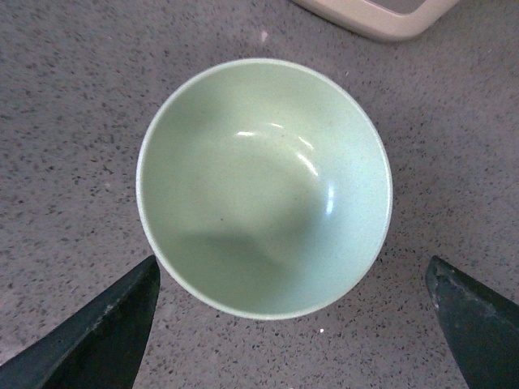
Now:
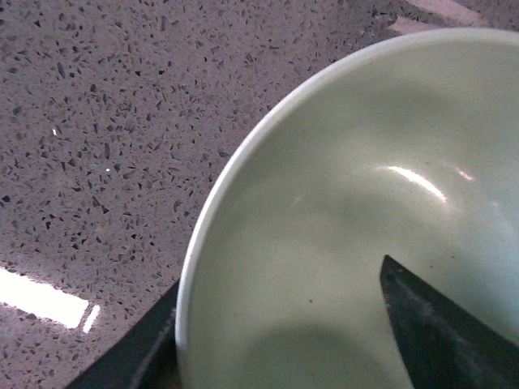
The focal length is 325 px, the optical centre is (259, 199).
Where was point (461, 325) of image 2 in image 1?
on the gripper
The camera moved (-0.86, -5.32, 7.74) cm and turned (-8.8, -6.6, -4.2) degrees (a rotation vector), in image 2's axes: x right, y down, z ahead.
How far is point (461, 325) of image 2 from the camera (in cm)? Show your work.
In image 1: it moves with the camera, so can't triangulate
Estimated depth ≈ 7.1 cm
